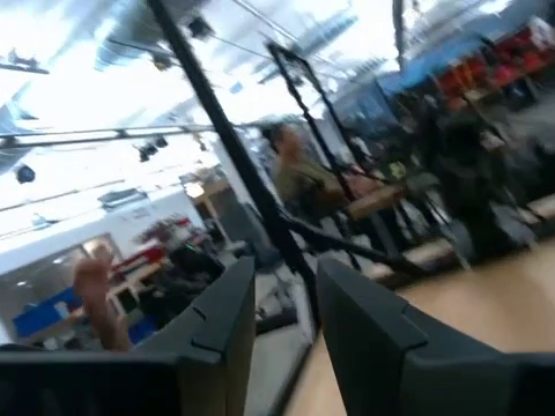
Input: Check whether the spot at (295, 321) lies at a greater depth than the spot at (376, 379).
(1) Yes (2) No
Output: 1
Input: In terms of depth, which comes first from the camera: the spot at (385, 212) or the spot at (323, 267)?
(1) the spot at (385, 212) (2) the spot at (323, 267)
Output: 2
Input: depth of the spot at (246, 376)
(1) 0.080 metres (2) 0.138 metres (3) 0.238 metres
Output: 1
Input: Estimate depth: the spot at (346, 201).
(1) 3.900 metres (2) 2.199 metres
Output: 2
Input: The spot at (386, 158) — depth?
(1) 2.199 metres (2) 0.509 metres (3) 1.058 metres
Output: 1
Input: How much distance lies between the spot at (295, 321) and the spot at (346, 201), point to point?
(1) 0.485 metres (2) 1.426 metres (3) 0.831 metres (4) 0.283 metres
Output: 2
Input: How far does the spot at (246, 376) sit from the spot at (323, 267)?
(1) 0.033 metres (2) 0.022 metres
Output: 1
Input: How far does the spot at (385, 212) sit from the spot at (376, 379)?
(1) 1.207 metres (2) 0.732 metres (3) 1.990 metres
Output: 3
